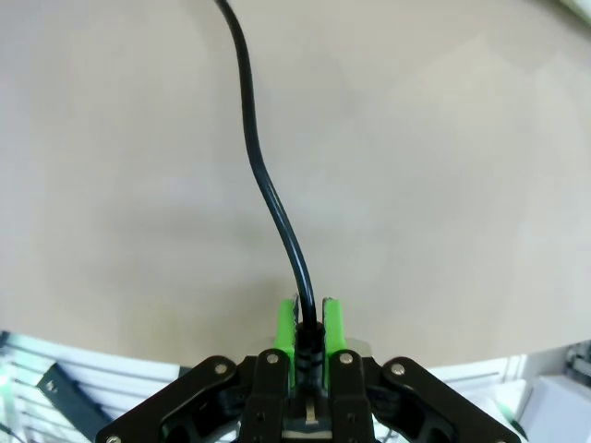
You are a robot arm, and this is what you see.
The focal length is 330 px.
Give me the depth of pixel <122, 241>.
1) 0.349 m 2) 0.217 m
2
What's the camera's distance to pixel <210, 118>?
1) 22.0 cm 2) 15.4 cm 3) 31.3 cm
1
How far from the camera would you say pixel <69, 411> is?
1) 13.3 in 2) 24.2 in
1
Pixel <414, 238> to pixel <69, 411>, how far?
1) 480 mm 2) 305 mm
1
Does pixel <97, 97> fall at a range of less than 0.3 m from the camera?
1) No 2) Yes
2
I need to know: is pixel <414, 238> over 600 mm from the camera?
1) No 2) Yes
1
